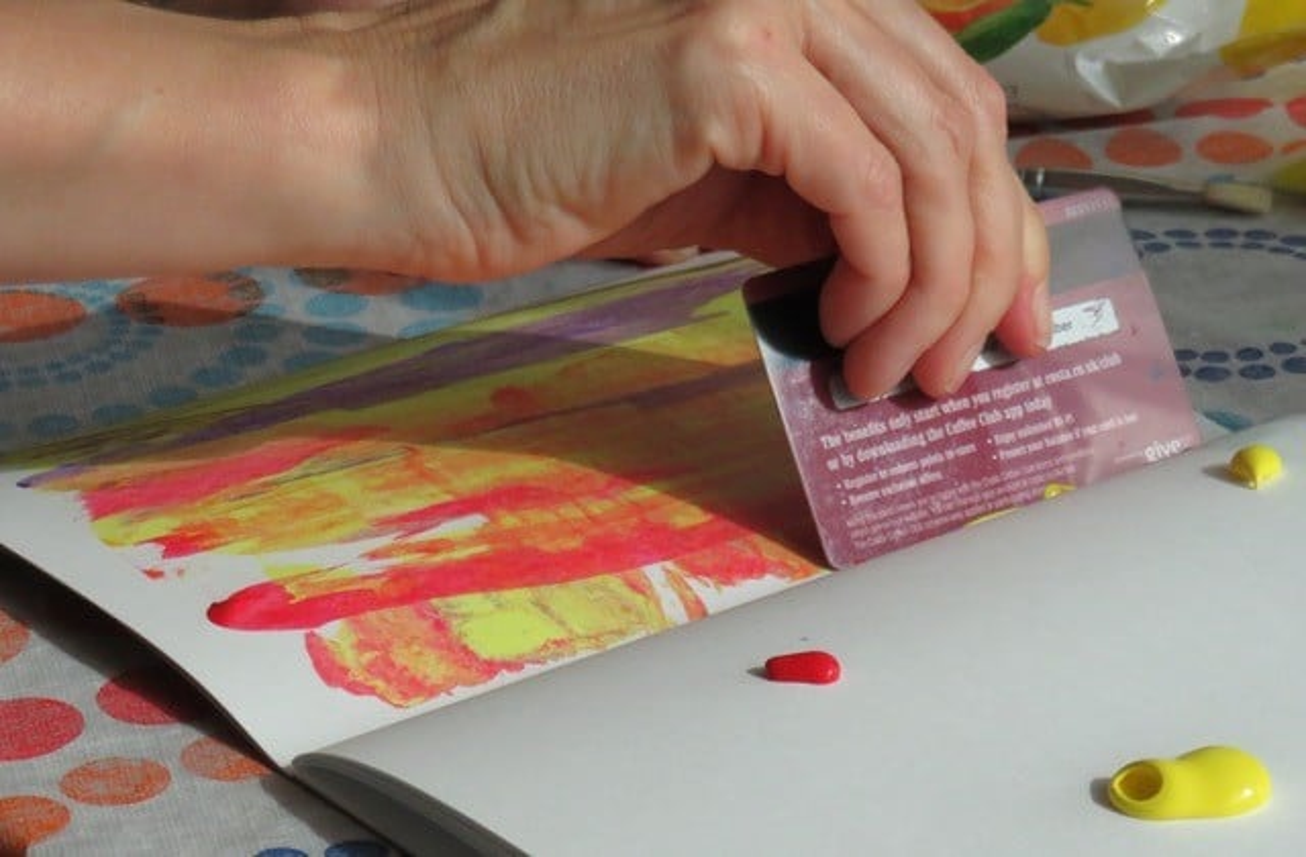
d(pixel (1025, 84), the loyalty card at (992, 409))	243 millimeters.
closer to viewer pixel (1025, 84) vs the loyalty card at (992, 409)	The loyalty card at (992, 409).
pixel (400, 47) camera range	548 millimeters.
true distance pixel (96, 515) to pixel (400, 47)	97 millimeters.
pixel (515, 174) camera distance	550 millimeters.
pixel (96, 515) range from camera	553 millimeters.
